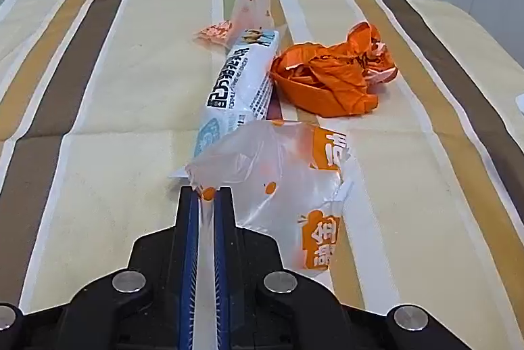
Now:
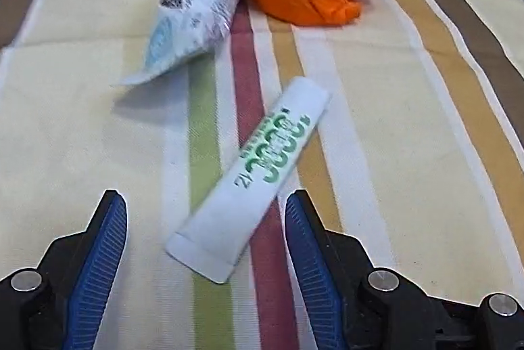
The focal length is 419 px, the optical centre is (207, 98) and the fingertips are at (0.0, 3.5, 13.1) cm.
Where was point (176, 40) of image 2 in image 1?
[223, 139]
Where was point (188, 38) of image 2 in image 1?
[233, 136]
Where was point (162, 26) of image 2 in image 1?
[210, 125]
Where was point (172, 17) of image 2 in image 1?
[218, 117]
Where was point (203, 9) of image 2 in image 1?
[245, 110]
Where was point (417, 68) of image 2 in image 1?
[426, 151]
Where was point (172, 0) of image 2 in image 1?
[217, 100]
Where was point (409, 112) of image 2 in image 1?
[418, 193]
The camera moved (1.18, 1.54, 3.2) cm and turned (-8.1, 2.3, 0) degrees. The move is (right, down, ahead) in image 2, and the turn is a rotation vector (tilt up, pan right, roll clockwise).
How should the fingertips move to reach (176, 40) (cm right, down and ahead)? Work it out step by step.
Match in image 1: (223, 139)
Lens distortion: small
With the camera's turn undone = (223, 139) rotated by (8.1, -2.3, 0) degrees = (206, 80)
Parallax in y = 80 - 40 = 40 px
Pixels from centre = 80 - 98 = -18 px
Depth = (focal length * move down - pixels from centre * move ahead) / parallax = (419 * 1.54 - (-18) * 3.2) / 40 = (645.26 - (-57.6)) / 40 = 702.86 / 40 = 17.6 cm
Right of the camera = (x - centre x) * depth / focal length = (176 - 207) * 17.6 / 419 = -1.3 cm
Down from the camera = (y - centre y) * depth / focal length = (40 - 98) * 17.6 / 419 = -2.4 cm
Offset = (right, down, depth) - fingertips = (-1.3, -2.4, 17.6) - (0.0, 3.5, 13.1) = (-1.3, -5.9, 4.5) cm
Between the fingers? no
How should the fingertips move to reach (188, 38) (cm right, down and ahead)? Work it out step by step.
Match in image 1: (233, 136)
Lens distortion: small
With the camera's turn undone = (233, 136) rotated by (8.1, -2.3, 0) degrees = (216, 77)
Parallax in y = 77 - 38 = 39 px
Pixels from centre = 77 - 98 = -21 px
Depth = (focal length * move down - pixels from centre * move ahead) / parallax = (419 * 1.54 - (-21) * 3.2) / 39 = (645.26 - (-67.2)) / 39 = 712.46 / 39 = 18.3 cm
Right of the camera = (x - centre x) * depth / focal length = (188 - 207) * 18.3 / 419 = -0.8 cm
Down from the camera = (y - centre y) * depth / focal length = (38 - 98) * 18.3 / 419 = -2.6 cm
Offset = (right, down, depth) - fingertips = (-0.8, -2.6, 18.3) - (0.0, 3.5, 13.1) = (-0.8, -6.1, 5.2) cm
Between the fingers? no
